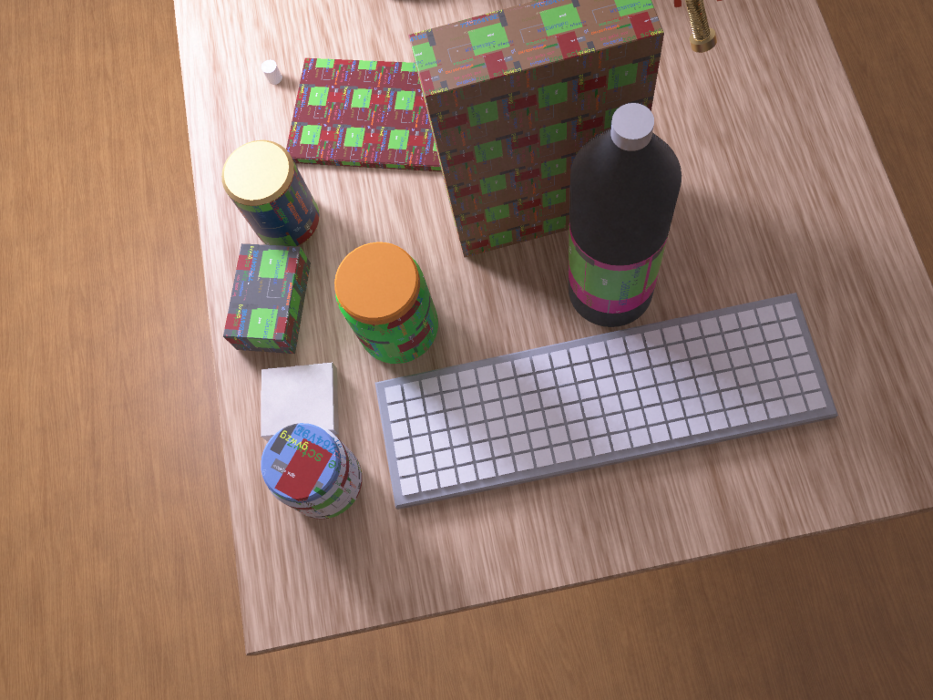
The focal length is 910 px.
> Can you tell how far the spot at (788, 371) is from the camera? Answer in a sentence.
In this image, the depth of the spot at (788, 371) is roughly 34.7 inches.
> Can you tell how far the book seen at (362, 117) is from the camera? Answer in a sentence.
In camera coordinates, the book seen at (362, 117) has a depth of 40.5 inches.
> How far is the cap seen at (271, 72) located from the box seen at (299, 397)? Answer in a sentence.
The real-world distance between the cap seen at (271, 72) and the box seen at (299, 397) is approximately 15.5 inches.
> What is the depth value of the box seen at (299, 397)? Answer in a sentence.
From the viewpoint of this photo, the box seen at (299, 397) is 36.1 inches away.
> How do the spot at (177, 135) and the spot at (323, 352) compare, which is closer to the camera? Answer in a sentence.
Out of the spot at (177, 135) and the spot at (323, 352), closest to the camera is the spot at (323, 352).
> Range to the cap seen at (271, 72)? Answer in a sentence.
The depth at the cap seen at (271, 72) is 41.2 inches.
